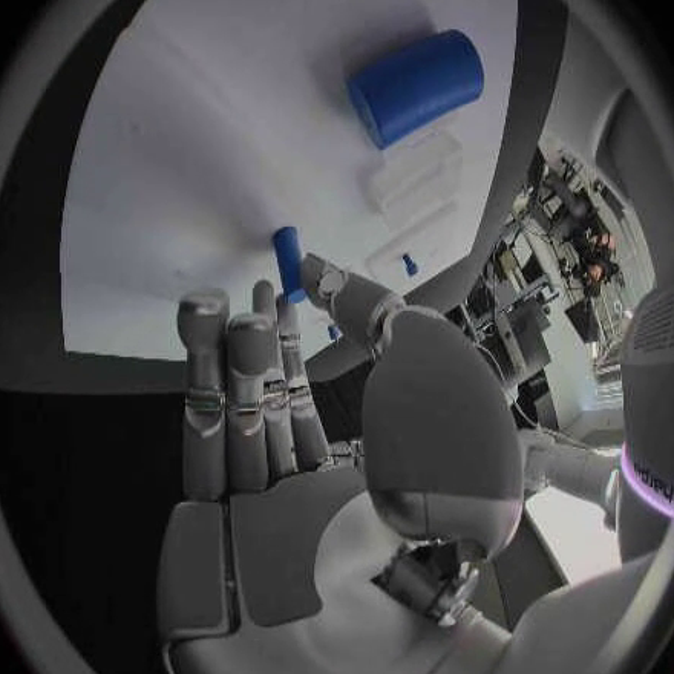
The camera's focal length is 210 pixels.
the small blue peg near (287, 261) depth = 5 inches.
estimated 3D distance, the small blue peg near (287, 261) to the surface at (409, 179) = 4 inches.
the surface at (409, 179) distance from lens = 5 inches.
